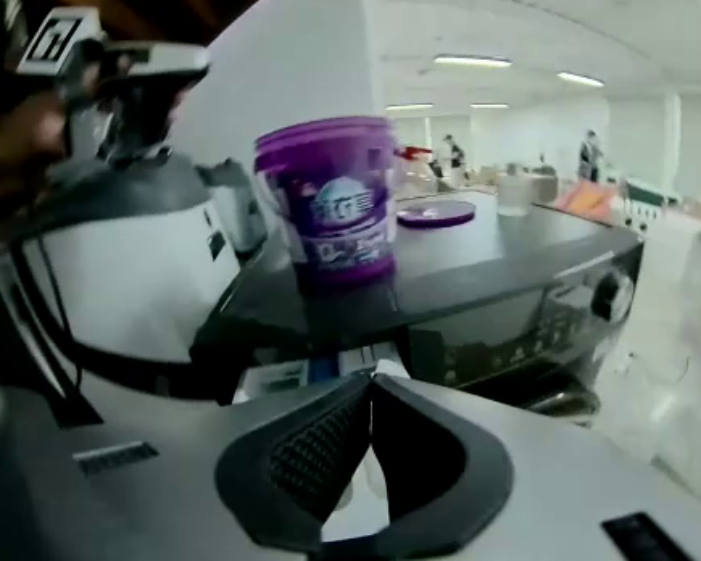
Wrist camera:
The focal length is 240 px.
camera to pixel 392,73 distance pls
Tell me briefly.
The depth of pixel 392,73 is 317.8 centimetres.
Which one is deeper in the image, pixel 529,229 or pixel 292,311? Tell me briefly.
Out of pixel 292,311 and pixel 529,229, the one further from the camera is pixel 529,229.
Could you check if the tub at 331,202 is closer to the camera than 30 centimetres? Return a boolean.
True
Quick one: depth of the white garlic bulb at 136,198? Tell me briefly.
I don't see any white garlic bulb in this image.
